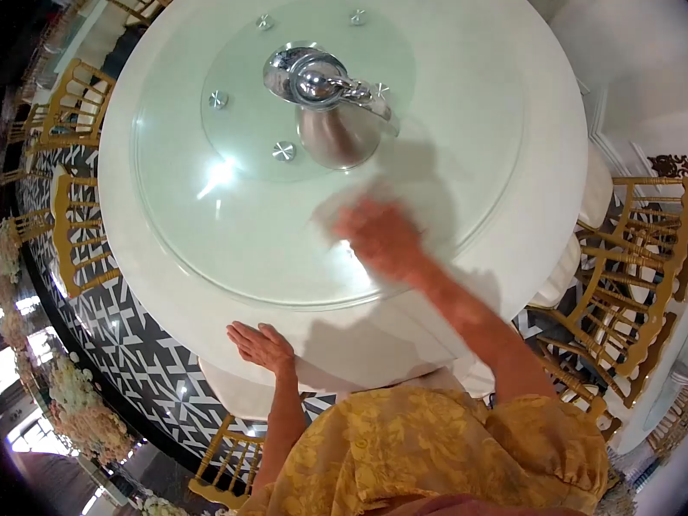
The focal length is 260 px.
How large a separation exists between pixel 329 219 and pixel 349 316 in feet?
0.697

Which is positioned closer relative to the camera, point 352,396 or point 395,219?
point 352,396

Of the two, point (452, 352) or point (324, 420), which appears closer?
point (324, 420)

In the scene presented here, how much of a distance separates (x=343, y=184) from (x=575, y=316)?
1007mm

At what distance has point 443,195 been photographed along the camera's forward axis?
1.664 feet

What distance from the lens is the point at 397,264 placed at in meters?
0.444

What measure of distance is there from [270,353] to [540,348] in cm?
152.8

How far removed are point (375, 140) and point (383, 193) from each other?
3.84 inches

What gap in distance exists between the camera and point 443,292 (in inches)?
15.59

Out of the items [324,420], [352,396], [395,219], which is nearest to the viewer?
[324,420]

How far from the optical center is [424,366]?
55.7cm

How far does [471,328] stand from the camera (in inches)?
14.79

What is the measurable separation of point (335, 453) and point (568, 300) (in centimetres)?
160.6

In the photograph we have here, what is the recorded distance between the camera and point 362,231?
0.473 meters

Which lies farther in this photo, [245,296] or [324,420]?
[245,296]

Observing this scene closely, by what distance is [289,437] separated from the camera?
0.370 meters

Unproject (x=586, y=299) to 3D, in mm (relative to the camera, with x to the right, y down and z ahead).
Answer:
(930, 169, 688)

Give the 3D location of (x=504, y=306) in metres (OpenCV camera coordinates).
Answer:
(0.369, 0.115, 0.522)

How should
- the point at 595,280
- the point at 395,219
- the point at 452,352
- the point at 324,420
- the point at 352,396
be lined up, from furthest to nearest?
the point at 595,280, the point at 452,352, the point at 395,219, the point at 352,396, the point at 324,420

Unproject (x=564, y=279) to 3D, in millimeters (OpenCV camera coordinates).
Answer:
(862, 91, 763)

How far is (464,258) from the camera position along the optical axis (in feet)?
1.712

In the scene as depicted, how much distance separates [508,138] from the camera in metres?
0.457

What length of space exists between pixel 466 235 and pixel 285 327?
446 millimetres
